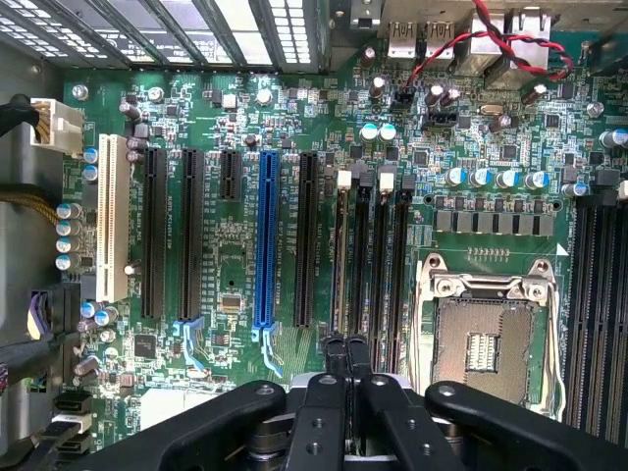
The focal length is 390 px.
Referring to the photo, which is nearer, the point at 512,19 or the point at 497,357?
the point at 512,19

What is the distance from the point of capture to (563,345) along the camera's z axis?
7.91 inches

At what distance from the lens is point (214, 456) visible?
0.088 metres

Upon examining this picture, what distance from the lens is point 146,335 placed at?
21.1cm

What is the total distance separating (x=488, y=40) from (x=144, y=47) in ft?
0.518

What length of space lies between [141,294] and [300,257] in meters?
0.086

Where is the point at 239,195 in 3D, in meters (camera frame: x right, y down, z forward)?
(-0.039, -0.023, 0.203)

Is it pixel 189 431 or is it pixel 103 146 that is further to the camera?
pixel 103 146

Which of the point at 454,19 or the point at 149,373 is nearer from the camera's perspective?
the point at 454,19

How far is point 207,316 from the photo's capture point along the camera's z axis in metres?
0.210

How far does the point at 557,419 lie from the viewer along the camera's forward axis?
0.649 feet

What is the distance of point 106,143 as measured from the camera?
0.191 m

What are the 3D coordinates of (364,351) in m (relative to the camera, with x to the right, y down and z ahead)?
(0.019, 0.041, 0.141)

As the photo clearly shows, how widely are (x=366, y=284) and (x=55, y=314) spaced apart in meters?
0.159

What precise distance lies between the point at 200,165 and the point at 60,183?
0.268ft

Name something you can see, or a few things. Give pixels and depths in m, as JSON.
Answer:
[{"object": "motherboard", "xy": [294, 147], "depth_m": 0.204}]

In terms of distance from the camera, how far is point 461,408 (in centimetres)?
9.5

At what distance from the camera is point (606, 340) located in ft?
0.651
